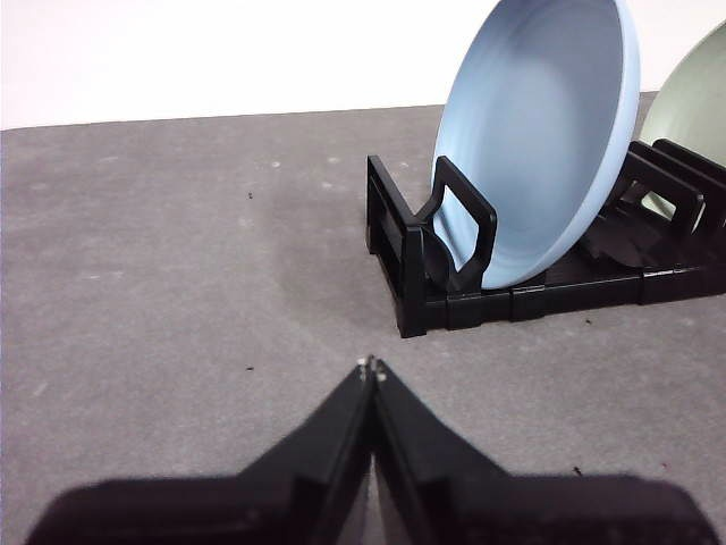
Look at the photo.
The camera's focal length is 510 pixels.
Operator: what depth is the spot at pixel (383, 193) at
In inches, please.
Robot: Around 13.6 inches.
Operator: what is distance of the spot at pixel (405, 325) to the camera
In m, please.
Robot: It's 0.323 metres away.
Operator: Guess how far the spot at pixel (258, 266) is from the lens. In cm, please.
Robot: About 39.6 centimetres.
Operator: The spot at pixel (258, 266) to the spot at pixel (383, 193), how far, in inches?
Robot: The distance is about 4.7 inches.
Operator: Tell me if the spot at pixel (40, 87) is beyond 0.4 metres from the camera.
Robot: Yes.
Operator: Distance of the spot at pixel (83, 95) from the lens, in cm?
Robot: 67.8 centimetres or so.
